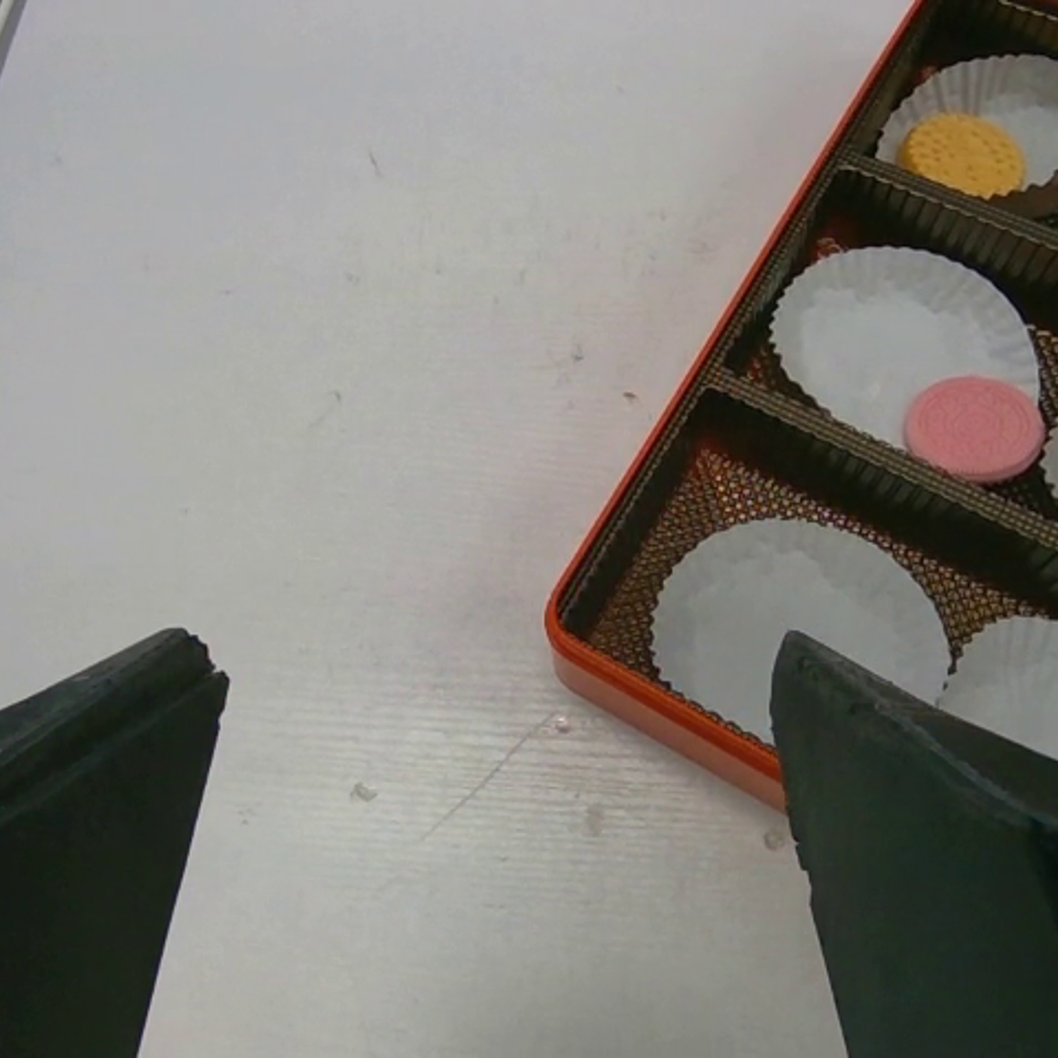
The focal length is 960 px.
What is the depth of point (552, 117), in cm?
42.2
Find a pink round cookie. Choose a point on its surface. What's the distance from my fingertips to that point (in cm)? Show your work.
Where the fingertips would meet: at (484, 649), depth ~ 14.9 cm
Pink round cookie: at (973, 419), depth ~ 33.4 cm
Forward = object depth - fingertip depth = 33.4 - 14.9 = 18.5 cm
Right of the fingertips ~ 16.5 cm
Down from the fingertips ~ -5.9 cm
Distance = sqrt(forward**2 + right**2 + down**2) = sqrt(18.5**2 + 16.5**2 + (-5.9)**2) = 25.5 cm
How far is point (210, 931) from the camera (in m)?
0.313
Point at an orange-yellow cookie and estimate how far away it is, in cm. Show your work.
Pixel: (959, 153)
Opposite edges: (911, 131), (1024, 175)
Span in the image = sqrt((1024 - 911)**2 + (175 - 131)**2) = 121 px
True span ~ 4.6 cm
Depth = focal length * true span / span in the image = 960 * 4.6 / 121 = 36.5 cm
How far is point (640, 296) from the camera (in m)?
0.385
